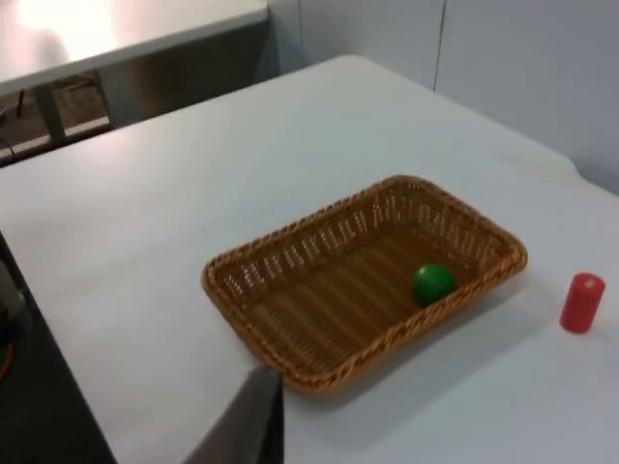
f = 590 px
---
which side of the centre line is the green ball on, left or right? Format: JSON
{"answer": "right"}
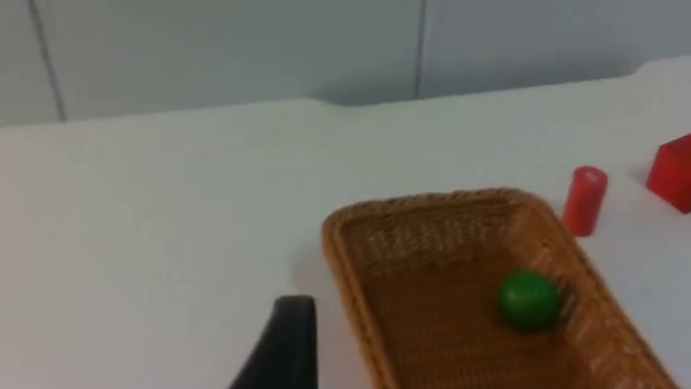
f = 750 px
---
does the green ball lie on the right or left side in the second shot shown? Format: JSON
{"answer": "right"}
